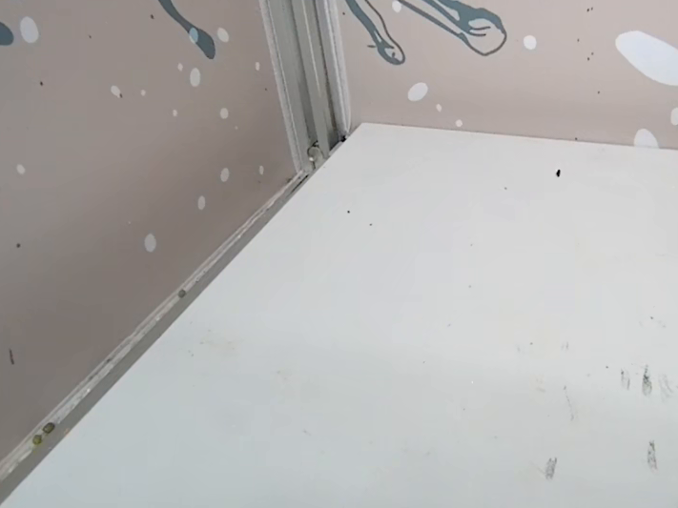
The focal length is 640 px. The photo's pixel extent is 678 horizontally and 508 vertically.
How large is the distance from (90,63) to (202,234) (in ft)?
0.44

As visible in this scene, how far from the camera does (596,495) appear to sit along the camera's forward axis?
0.23 m

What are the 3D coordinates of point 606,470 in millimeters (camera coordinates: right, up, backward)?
(102, -78, -233)

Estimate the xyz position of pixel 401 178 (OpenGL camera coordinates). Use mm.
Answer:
(45, 48, -436)

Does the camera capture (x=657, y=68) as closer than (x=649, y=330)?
No

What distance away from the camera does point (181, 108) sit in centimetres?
44.7

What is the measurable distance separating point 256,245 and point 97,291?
3.54 inches

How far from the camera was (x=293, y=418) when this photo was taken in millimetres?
287

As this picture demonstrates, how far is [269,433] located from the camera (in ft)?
0.94

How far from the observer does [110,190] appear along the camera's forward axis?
0.40 meters

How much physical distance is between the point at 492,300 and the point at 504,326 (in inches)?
0.79

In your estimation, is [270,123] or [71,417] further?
[270,123]

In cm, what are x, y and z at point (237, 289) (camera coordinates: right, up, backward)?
(-5.0, -1.7, -37.0)

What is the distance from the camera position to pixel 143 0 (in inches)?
16.08

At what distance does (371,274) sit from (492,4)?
22.9 centimetres

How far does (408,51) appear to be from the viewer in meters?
0.51

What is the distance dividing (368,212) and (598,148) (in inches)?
6.71

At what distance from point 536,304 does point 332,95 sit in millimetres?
289

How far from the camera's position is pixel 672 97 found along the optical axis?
428 mm

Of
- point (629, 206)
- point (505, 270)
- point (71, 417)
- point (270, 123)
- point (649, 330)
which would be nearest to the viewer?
point (649, 330)

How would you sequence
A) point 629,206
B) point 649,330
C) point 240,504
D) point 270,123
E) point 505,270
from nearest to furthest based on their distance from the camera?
point 240,504 → point 649,330 → point 505,270 → point 629,206 → point 270,123

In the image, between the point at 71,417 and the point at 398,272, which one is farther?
the point at 71,417

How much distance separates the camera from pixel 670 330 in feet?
0.92
